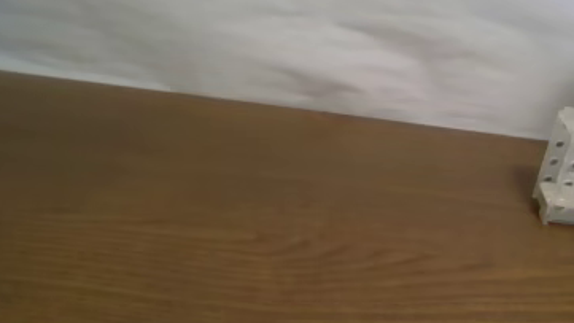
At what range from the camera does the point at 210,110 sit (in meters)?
0.637

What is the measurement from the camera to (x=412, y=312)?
348 mm

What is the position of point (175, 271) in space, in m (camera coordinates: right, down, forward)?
(-0.078, 0.079, 0.384)

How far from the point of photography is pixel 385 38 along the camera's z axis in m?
0.596

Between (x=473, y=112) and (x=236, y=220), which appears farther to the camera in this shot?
(x=473, y=112)

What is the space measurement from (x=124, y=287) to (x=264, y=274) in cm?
9.5

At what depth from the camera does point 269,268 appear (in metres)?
0.389

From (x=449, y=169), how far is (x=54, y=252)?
37.0cm

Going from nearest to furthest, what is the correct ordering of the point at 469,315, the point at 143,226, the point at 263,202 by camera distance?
the point at 469,315 < the point at 143,226 < the point at 263,202

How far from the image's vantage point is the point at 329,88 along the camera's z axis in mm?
638

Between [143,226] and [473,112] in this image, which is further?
[473,112]

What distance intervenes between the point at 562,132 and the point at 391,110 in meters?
0.233

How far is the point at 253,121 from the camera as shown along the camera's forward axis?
2.016 ft

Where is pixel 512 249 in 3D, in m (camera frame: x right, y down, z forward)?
(0.191, 0.074, 0.412)

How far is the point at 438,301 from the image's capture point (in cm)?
35.8

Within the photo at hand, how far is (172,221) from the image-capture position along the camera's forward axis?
43.9 cm

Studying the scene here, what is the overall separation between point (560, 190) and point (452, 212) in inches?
3.89

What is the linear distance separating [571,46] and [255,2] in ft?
1.204

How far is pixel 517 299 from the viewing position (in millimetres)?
359

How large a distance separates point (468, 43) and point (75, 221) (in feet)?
1.451

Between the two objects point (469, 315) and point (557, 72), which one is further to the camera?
point (557, 72)

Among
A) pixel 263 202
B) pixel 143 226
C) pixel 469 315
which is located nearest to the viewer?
pixel 469 315

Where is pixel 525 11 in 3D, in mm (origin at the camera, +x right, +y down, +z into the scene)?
(266, -168, 549)
